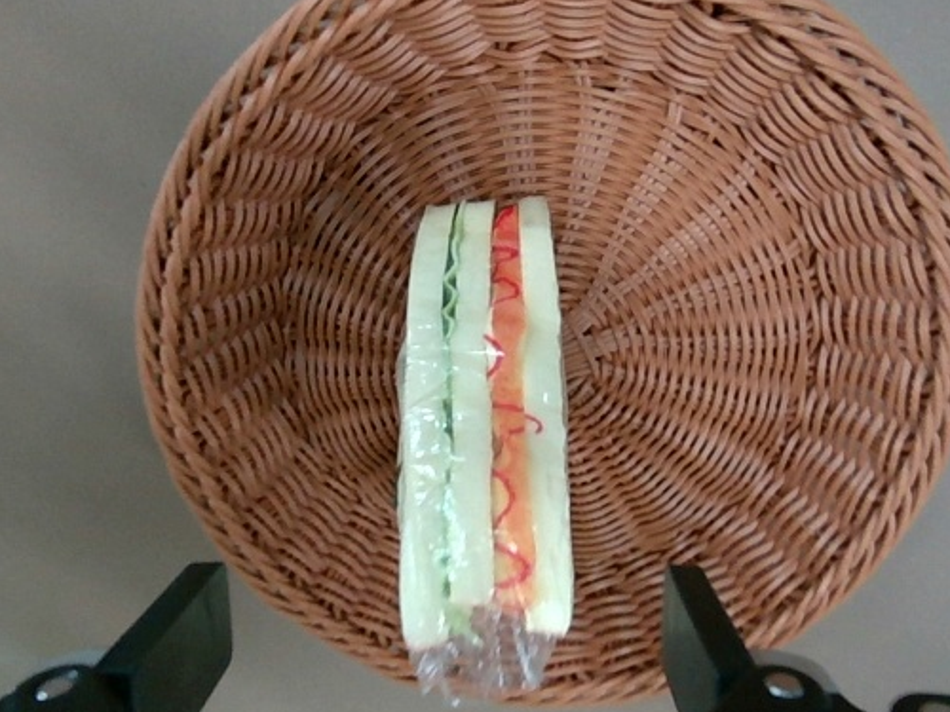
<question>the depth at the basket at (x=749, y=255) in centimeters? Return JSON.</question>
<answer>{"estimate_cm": 28.7}</answer>
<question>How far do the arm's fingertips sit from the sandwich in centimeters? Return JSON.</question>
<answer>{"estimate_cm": 6.0}</answer>
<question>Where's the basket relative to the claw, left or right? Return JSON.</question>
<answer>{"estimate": "right"}</answer>
